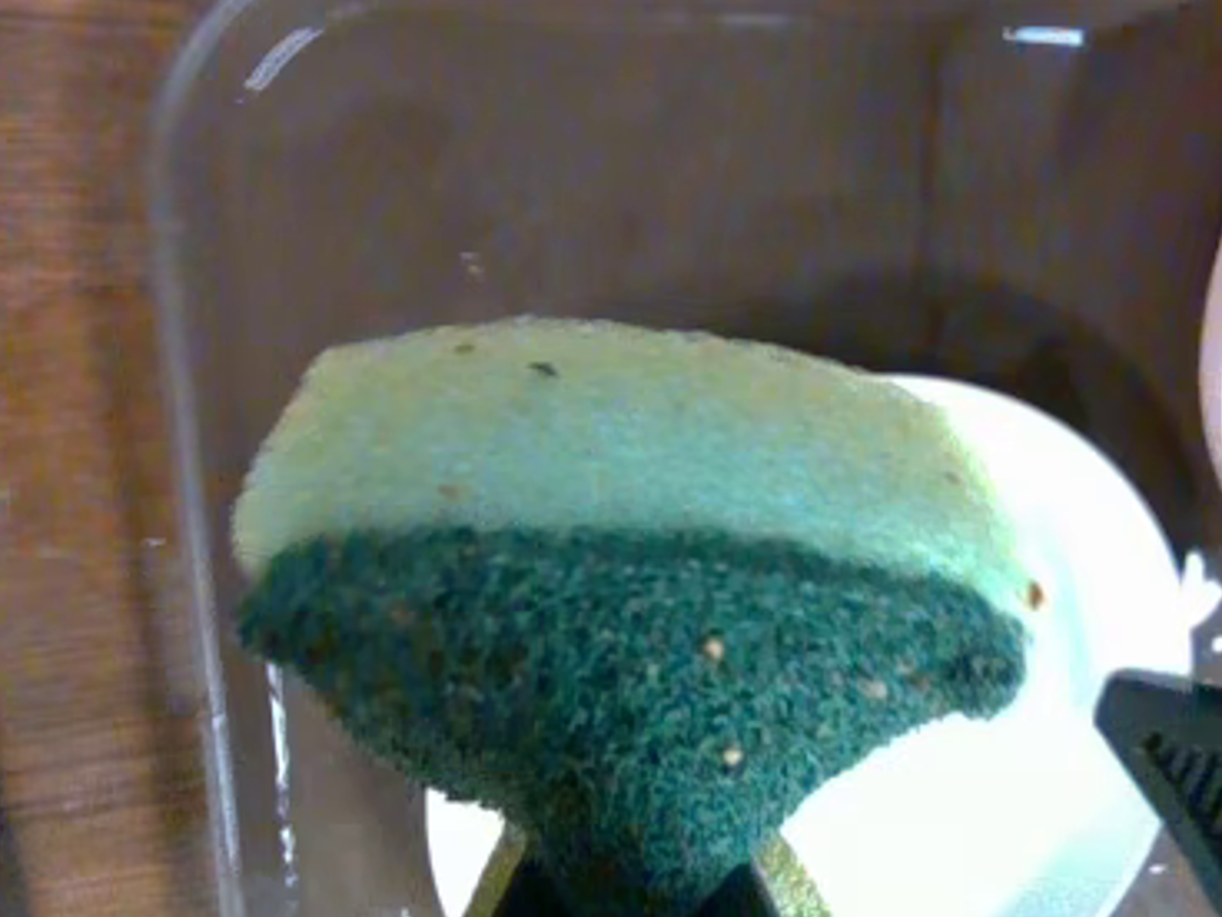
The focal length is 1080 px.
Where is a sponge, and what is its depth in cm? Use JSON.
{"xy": [625, 546], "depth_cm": 6.8}
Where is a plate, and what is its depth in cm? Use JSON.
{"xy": [971, 845], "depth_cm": 29.0}
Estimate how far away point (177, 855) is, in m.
0.243
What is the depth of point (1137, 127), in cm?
25.0
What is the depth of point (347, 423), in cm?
7.4
